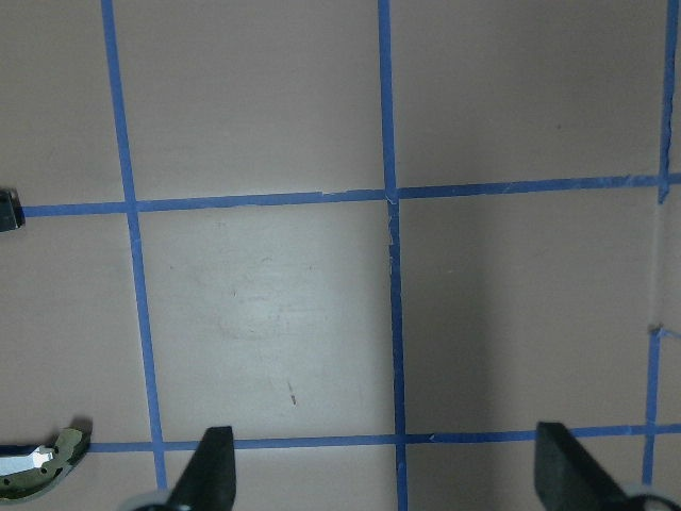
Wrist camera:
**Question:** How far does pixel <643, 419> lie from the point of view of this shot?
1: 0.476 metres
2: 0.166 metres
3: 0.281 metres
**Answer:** 1

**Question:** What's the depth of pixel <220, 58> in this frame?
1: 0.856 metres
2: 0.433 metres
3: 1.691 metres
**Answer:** 2

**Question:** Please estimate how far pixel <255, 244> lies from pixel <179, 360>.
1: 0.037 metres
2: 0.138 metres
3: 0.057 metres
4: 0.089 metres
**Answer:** 2

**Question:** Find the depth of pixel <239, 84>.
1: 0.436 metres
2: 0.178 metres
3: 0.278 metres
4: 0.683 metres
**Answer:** 1

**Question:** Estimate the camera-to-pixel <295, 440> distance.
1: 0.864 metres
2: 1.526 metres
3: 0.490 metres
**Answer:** 3

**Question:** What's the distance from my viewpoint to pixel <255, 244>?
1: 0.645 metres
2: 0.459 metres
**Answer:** 2

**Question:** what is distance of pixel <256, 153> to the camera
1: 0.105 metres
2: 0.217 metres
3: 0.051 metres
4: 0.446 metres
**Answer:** 4

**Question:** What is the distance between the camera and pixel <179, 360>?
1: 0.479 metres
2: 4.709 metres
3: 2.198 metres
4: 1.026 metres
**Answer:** 1

